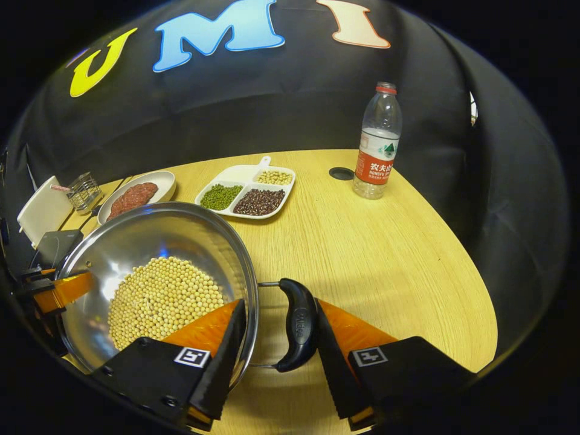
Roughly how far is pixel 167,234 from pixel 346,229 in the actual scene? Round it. approx. 0.24 m
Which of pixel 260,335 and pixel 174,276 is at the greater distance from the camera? pixel 174,276
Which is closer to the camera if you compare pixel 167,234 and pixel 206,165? pixel 167,234
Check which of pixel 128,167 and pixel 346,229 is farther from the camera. pixel 128,167
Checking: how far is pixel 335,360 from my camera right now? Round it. approx. 0.07 m
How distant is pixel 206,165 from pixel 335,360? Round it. approx. 0.52 m
